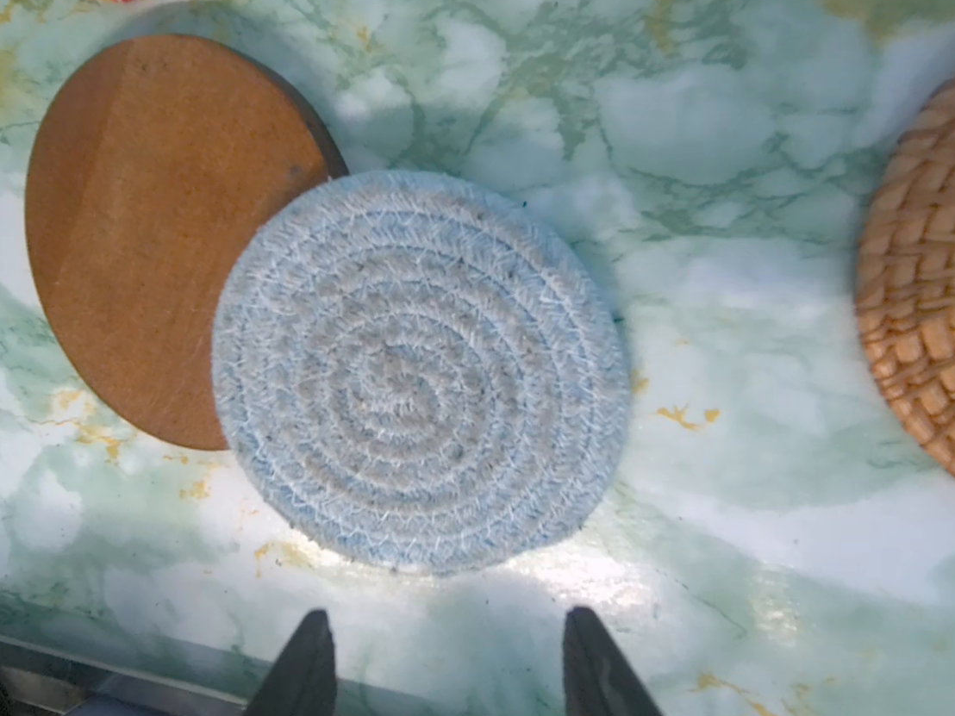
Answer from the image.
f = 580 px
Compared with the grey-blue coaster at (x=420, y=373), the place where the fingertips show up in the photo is lower.
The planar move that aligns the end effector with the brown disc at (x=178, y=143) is 69 mm to the left and 57 mm up.
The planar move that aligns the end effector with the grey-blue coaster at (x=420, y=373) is 4 mm to the left and 10 mm up.
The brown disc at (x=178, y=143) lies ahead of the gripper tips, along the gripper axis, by 94 mm.
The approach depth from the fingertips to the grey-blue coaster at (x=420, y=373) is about 62 mm.
